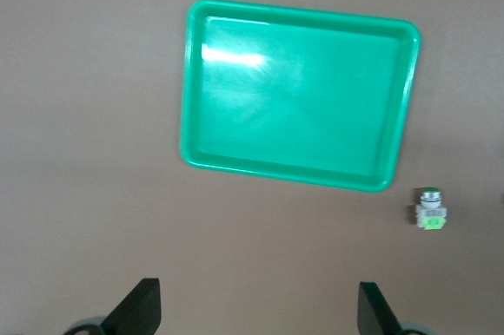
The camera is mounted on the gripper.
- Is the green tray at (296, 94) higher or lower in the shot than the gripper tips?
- higher
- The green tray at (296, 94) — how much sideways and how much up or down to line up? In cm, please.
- right: 3.4 centimeters, up: 15.4 centimeters
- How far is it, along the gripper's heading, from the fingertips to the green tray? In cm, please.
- 37.6 centimeters
